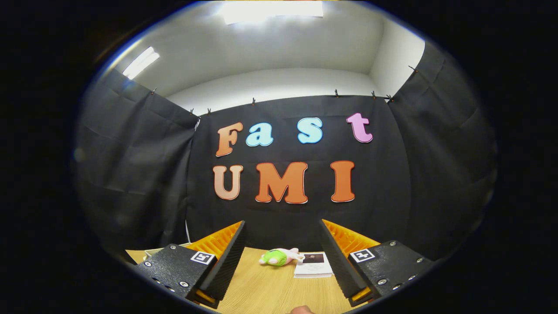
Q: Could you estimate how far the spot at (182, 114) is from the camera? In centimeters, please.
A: 126.0 centimeters
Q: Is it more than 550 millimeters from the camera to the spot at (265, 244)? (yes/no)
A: Yes
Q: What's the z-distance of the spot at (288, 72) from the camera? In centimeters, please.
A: 205.8 centimeters
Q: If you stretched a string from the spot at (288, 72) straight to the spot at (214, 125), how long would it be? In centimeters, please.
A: 175.3 centimeters
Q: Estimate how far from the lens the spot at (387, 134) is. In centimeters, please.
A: 90.0 centimeters
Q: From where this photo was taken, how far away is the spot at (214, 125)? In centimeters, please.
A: 138.2 centimeters
